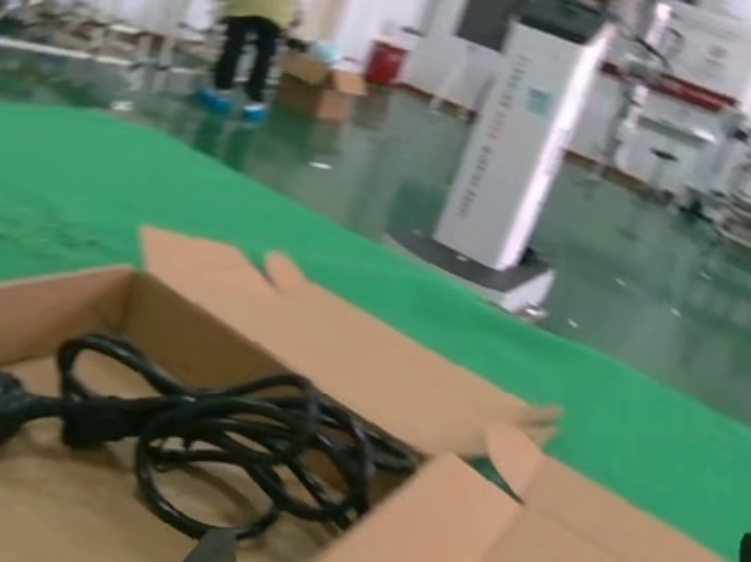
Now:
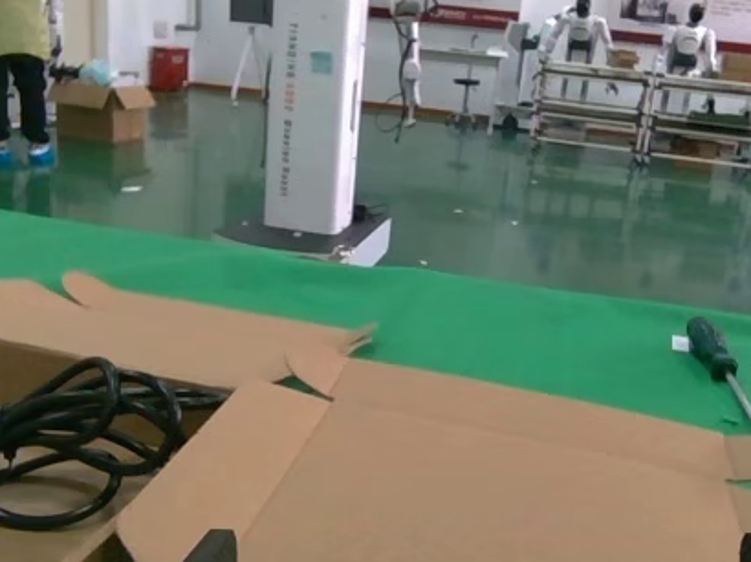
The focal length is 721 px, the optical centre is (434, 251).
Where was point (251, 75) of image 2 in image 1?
[457, 91]
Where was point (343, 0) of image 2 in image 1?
[578, 47]
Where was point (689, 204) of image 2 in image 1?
out of view
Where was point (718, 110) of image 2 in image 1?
out of view
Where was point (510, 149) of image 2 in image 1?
[687, 234]
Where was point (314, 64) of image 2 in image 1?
[530, 101]
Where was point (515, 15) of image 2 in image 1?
[733, 102]
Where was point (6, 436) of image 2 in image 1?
[192, 424]
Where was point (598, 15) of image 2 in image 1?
out of view
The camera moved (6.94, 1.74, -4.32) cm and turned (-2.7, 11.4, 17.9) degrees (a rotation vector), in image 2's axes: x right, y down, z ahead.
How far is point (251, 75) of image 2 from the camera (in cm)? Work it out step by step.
Match in image 1: (457, 91)
Lens distortion: small
Corrected for the turn = (457, 91) rotated by (2.7, -11.4, -17.9) degrees = (256, 75)
Disparity in x = 256 - 251 = 5 px, too small to triangulate
Depth ≈ 687.3 cm
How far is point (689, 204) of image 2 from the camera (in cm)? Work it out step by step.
Match in image 1: out of view, so can't triangulate
Depth ≈ 483.2 cm
